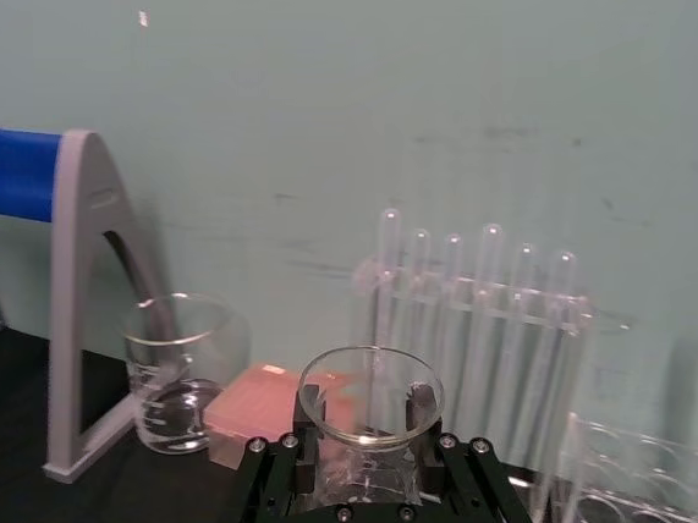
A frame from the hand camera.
Is the spot at pixel (564,367) less than 300mm away from where the picture was taken?
[a] No [b] Yes
Answer:
[a]
How far off is the spot at pixel (412,302) from whoever took this picture?
[a] 400mm [b] 235mm
Answer:
[a]
How far does the camera sit from the spot at pixel (322,60)?
[a] 145mm [b] 230mm [c] 364mm [d] 92mm
Answer:
[c]
